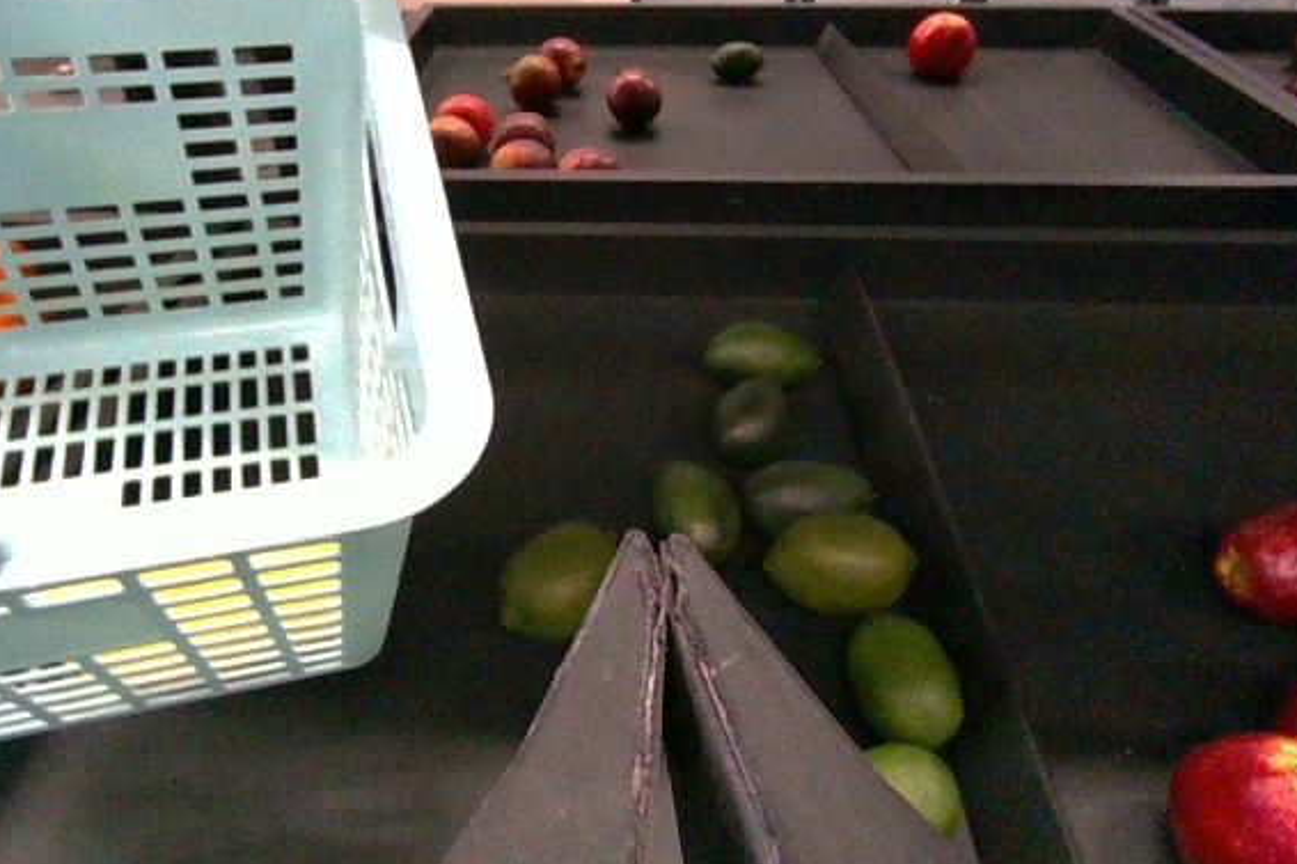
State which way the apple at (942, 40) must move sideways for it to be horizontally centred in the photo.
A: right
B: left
B: left
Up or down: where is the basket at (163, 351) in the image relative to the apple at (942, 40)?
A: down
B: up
A: down
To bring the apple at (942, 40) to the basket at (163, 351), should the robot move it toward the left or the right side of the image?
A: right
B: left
B: left
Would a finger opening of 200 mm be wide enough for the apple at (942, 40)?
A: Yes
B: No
A: Yes
